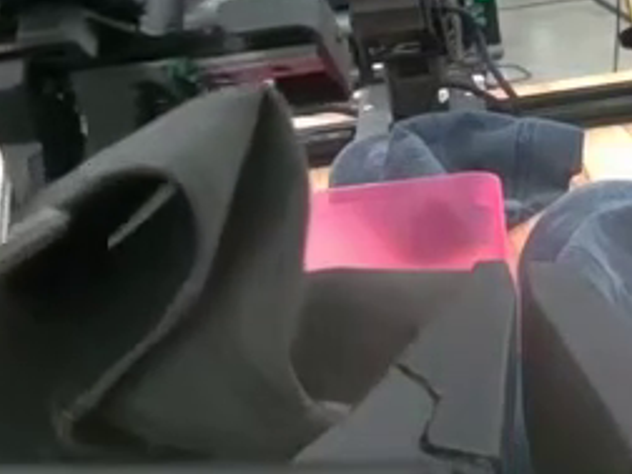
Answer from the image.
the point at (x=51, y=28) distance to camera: 28.6 cm
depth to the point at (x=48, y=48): 28.9 cm
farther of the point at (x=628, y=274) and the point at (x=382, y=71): the point at (x=382, y=71)
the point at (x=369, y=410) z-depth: 6.5 cm
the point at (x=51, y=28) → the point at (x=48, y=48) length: 0.7 cm
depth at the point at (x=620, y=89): 78.2 cm
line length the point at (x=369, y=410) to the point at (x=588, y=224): 37.5 cm
